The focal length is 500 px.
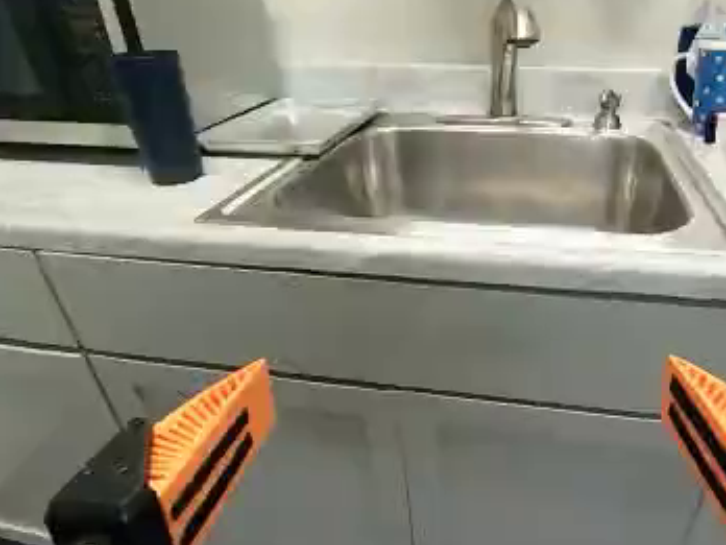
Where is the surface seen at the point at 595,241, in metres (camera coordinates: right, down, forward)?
(0.243, -0.032, 0.482)

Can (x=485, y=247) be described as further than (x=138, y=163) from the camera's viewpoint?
No

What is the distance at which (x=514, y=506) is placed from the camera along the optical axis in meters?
0.67

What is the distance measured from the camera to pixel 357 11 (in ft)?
3.29

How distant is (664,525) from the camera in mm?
597

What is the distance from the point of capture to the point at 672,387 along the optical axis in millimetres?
154

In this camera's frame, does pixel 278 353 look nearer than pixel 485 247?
No

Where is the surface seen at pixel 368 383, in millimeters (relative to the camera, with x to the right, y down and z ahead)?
(10, 140, 639)

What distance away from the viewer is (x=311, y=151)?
80.5 centimetres

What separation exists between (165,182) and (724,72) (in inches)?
33.55

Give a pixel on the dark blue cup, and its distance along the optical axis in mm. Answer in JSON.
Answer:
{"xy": [163, 117], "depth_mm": 702}

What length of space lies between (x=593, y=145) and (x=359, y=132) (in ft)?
1.39

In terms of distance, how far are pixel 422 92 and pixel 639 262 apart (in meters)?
0.69

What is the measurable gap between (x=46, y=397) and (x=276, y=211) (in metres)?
0.54

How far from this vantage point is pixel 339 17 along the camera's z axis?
1.02 m

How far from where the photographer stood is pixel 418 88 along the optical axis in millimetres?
1008

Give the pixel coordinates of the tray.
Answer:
[282, 130]

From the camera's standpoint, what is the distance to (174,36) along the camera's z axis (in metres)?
0.80

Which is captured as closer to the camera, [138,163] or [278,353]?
[278,353]
